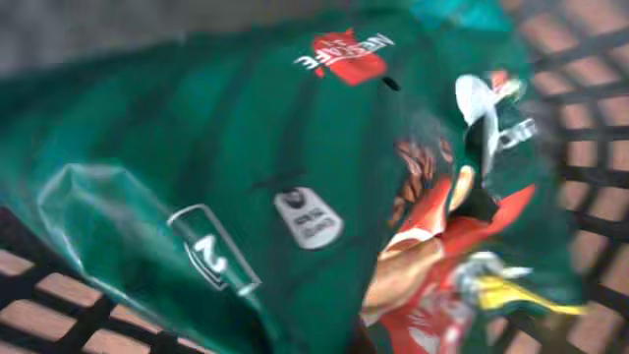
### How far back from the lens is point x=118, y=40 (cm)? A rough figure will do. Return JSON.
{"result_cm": 21}

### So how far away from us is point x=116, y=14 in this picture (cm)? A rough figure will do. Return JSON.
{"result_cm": 20}

